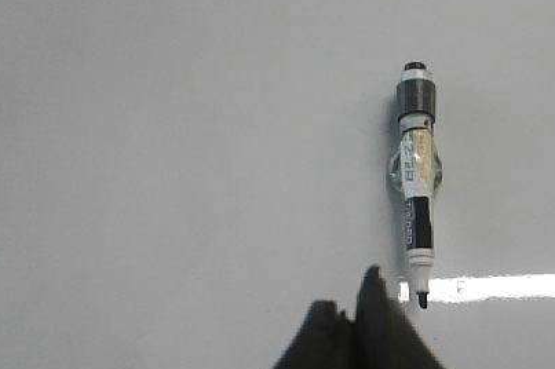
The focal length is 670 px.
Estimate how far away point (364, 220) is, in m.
0.377
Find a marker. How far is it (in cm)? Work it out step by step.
Location: (416, 168)
Endpoints: (415, 62), (415, 292)
Size in pixels = 292 - 62 = 230 px
Physical size ≈ 12.2 cm
Depth = focal length · physical size / size in pixels = 670 · 12.2 / 230 = 35.5 cm
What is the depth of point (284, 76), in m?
0.390
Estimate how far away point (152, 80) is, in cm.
38.9
